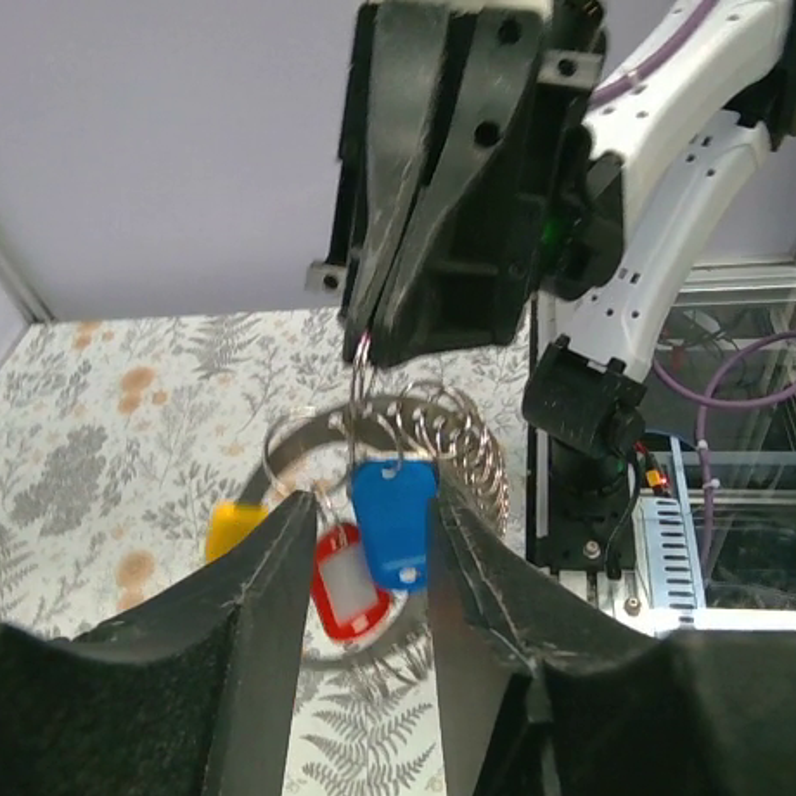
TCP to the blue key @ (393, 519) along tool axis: 1.0 cm
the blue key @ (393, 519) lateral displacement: 0.7 cm right
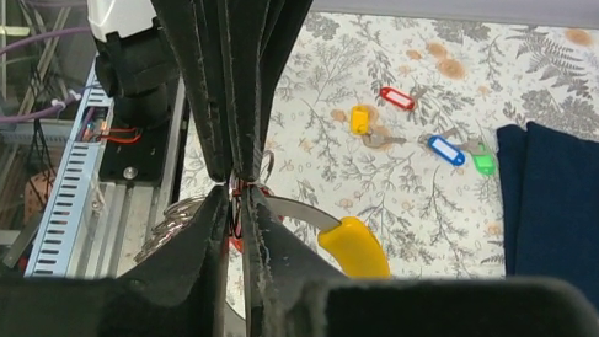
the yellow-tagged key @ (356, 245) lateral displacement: 4.2 cm right
